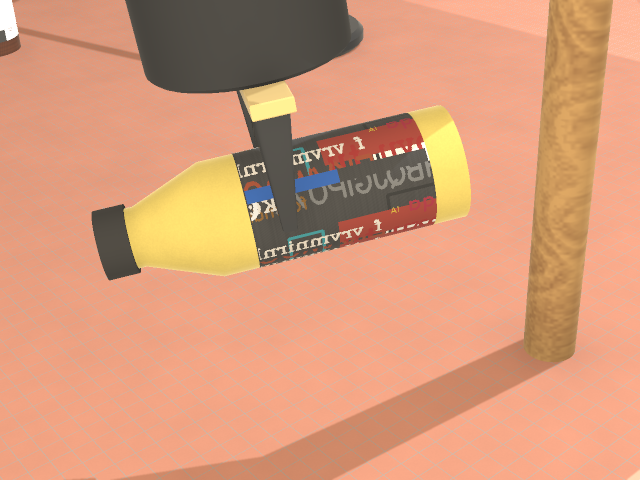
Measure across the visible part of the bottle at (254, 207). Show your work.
Actual span ≈ 15.4 cm
Endpoints: (97, 246), (465, 157)
Span in pixels = sqrt((465 - 97)^2 + (246 - 157)^2) = 379 px
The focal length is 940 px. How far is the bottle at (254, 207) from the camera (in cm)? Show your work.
Depth = focal length * actual span / span in pixels = 940 * 15.4 / 379 = 38.2 cm
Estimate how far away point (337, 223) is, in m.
0.385
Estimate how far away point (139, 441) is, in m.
0.467
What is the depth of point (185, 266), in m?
0.389
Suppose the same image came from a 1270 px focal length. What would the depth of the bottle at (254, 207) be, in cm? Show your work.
Depth = focal length * actual span / span in pixels = 1270 * 15.4 / 379 = 51.6 cm
